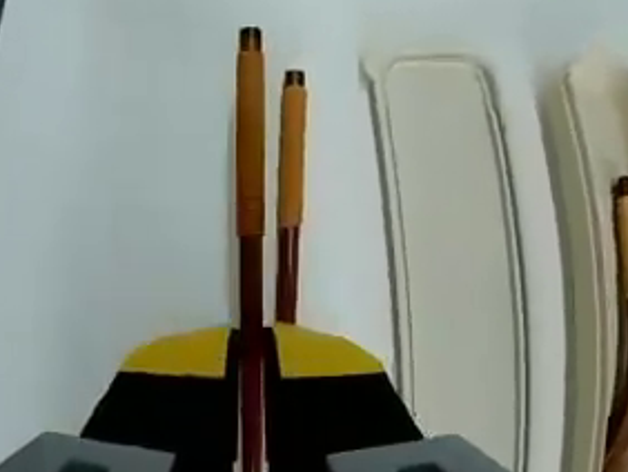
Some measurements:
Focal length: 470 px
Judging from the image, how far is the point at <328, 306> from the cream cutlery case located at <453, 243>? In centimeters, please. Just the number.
5.4
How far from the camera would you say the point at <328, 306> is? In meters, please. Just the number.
0.172
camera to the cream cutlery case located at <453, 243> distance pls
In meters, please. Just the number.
0.180
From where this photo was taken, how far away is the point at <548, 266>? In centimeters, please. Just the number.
18.4
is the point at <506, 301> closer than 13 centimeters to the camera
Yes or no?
no
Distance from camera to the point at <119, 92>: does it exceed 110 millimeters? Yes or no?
yes
